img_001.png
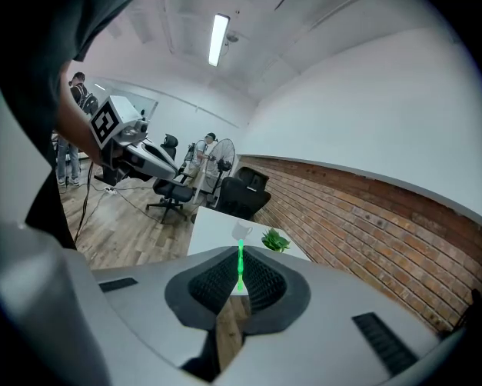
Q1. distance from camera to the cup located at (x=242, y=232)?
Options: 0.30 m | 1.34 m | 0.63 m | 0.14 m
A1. 0.63 m

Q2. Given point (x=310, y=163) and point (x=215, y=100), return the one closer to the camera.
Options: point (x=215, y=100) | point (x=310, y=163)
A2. point (x=310, y=163)

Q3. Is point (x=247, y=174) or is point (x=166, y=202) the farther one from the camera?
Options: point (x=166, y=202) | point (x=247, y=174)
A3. point (x=166, y=202)

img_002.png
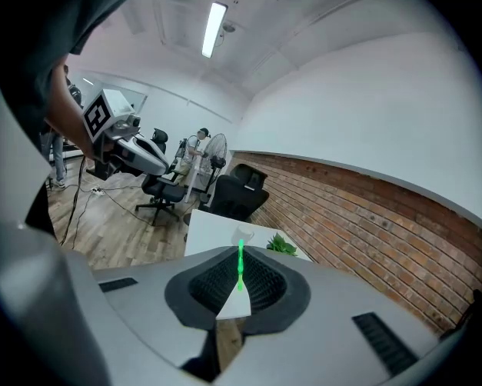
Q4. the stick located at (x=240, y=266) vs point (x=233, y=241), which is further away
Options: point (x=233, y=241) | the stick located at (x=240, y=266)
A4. point (x=233, y=241)

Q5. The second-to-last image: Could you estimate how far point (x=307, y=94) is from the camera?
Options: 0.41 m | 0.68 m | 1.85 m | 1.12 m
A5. 1.12 m

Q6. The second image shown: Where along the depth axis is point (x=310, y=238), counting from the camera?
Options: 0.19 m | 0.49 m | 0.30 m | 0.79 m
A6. 0.79 m

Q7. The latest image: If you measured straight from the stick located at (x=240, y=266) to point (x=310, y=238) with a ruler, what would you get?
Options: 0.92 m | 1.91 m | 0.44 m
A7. 0.92 m

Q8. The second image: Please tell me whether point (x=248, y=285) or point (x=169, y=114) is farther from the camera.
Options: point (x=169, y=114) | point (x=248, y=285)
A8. point (x=169, y=114)

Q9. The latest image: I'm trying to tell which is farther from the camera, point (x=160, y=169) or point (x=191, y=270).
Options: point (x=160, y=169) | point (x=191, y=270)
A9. point (x=160, y=169)

